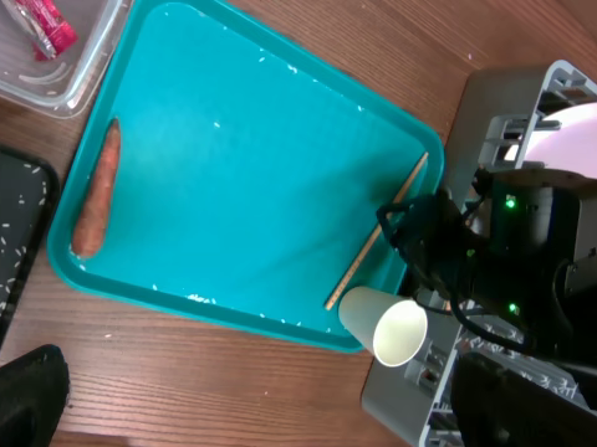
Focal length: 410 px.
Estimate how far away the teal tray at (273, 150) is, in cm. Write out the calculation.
True span ≈ 30.3 cm
Edge pixels: (199, 319), (302, 50)
Span in the image = √((302 − 199)² + (319 − 50)²) = 288 px
Distance from the camera = focal length × true span / span in the image = 410 × 30.3 / 288 = 43.1 cm
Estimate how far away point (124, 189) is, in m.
0.384
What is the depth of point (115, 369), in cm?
41.5
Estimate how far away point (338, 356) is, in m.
0.532
